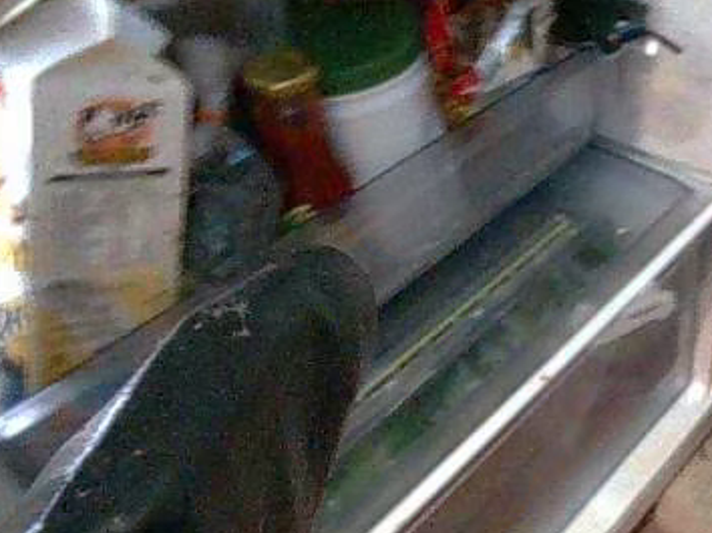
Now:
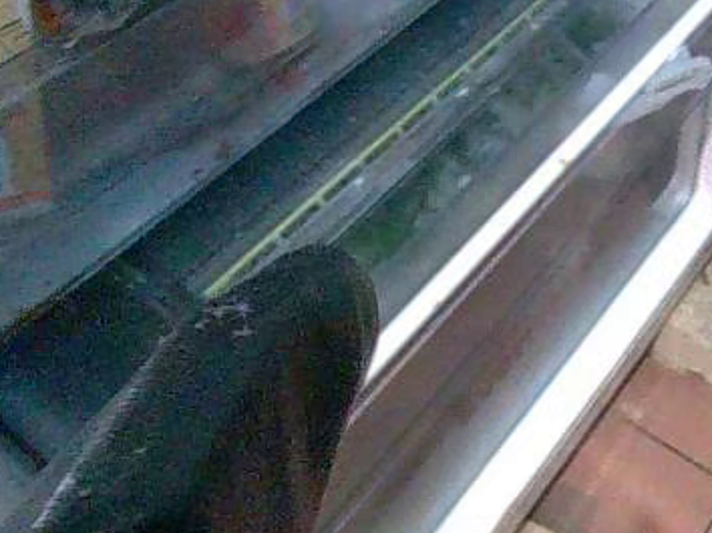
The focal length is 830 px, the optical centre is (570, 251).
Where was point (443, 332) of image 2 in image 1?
[444, 504]
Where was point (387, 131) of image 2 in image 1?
[415, 345]
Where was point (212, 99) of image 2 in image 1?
hidden
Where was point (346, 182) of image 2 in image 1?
[381, 385]
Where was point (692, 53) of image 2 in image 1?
[662, 287]
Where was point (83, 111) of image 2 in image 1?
hidden
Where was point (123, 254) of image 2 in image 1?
hidden
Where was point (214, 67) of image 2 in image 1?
hidden
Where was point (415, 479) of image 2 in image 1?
out of view
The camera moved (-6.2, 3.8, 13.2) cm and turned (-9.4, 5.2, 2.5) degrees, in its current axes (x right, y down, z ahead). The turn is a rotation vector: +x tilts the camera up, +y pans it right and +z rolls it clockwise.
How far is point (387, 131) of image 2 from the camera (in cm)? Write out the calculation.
Same point in image 1: (415, 345)
Lens distortion: small
Without the rotation = (415, 345) rotated by (9.4, -5.2, -2.5) degrees = (338, 217)
Disparity in y = 217 - 131 = 86 px
Pixels from centre = 217 - 251 = -34 px
Depth = (focal length * move down - pixels from centre * move ahead) / disparity = (830 * 3.8 - (-34) * 13.2) / 86 = (3154 - (-448.8)) / 86 = 3602.8 / 86 = 41.9 cm
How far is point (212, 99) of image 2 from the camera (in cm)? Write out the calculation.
Same point in image 1: hidden, so can't triangulate
Estimated depth ≈ 36.8 cm
